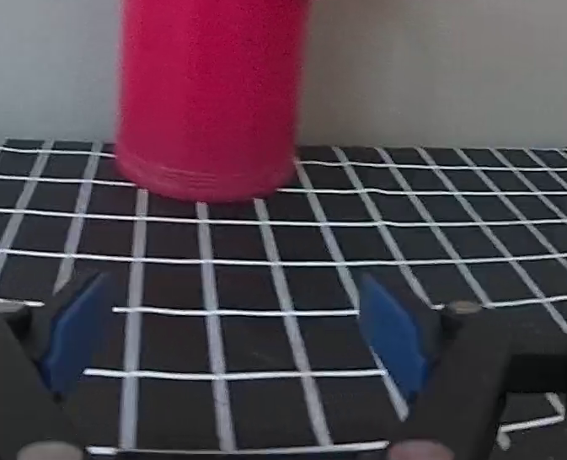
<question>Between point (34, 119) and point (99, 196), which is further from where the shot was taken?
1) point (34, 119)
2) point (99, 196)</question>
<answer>1</answer>
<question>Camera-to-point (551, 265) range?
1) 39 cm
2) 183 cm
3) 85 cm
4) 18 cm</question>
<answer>1</answer>
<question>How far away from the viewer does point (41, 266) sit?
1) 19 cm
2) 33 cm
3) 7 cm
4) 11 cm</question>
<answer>2</answer>
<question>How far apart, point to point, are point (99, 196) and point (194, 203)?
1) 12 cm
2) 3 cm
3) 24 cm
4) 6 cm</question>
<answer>4</answer>
